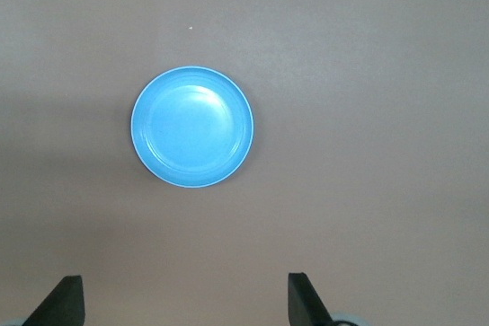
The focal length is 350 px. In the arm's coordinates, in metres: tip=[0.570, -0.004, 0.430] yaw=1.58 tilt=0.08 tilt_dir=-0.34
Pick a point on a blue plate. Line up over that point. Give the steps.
Blue plate: at (191, 120)
Spot straight below the gripper: (207, 140)
Gap right in the image ≈ -0.025 m
Gap up in the image ≈ 0.032 m
Image right, in the arm's axes = (cos(yaw), sin(yaw)) = (cos(1.58), sin(1.58)) = (-0.009, 1.000)
Image up, in the arm's axes = (-sin(yaw), cos(yaw)) = (-1.000, -0.009)
Move = gap right * image right + gap up * image up = -0.025 * (-0.009, 1.000) + 0.032 * (-1.000, -0.009) = (-0.032, -0.025) m
Target = tip + move = (0.570, -0.004) + (-0.032, -0.025) = (0.538, -0.029) m
Length of the move = sqrt((-0.032)^2 + (-0.025)^2) = 0.041 m
Already lined up (within 0.02 m)? 0.041 >= 0.02, so no
